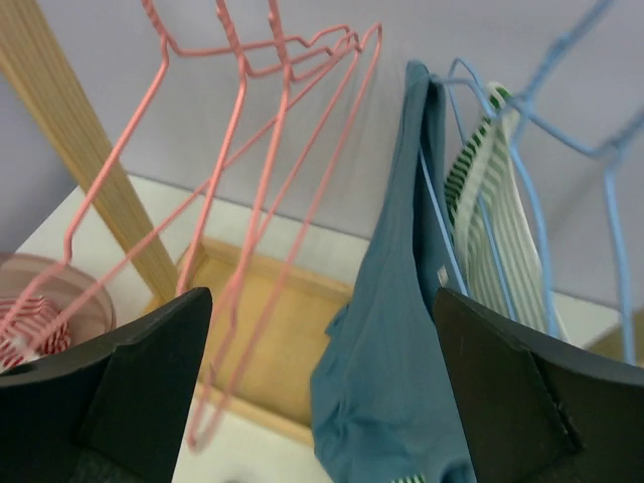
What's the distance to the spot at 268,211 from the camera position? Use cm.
77.9 centimetres
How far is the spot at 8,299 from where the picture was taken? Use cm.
55.0 centimetres
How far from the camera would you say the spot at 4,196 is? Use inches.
28.0 inches
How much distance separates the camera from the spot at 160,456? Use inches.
4.1 inches
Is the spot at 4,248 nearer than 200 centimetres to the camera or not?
Yes
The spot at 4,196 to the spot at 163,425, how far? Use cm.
82.5 centimetres
